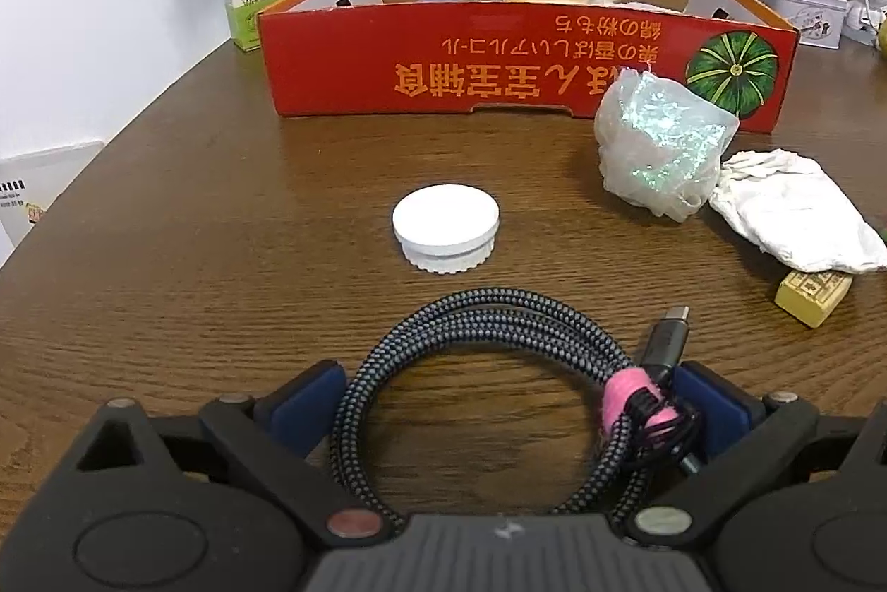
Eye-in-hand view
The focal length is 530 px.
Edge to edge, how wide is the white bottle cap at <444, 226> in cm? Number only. 3.8
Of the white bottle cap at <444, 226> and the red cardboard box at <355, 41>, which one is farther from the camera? red cardboard box
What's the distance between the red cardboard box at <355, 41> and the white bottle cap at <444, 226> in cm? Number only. 15.1
